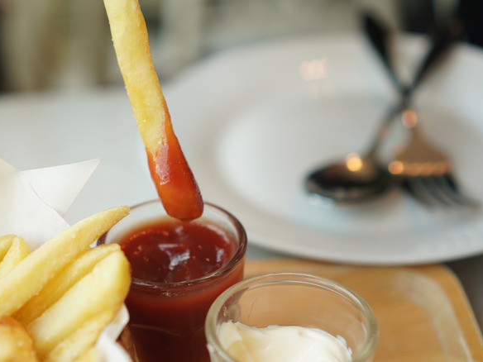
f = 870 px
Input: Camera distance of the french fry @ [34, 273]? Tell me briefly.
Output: Somewhere near 0.31 m.
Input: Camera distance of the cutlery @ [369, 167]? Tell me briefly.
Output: Somewhere near 0.52 m.
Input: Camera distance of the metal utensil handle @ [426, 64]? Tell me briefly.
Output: Somewhere near 0.61 m.
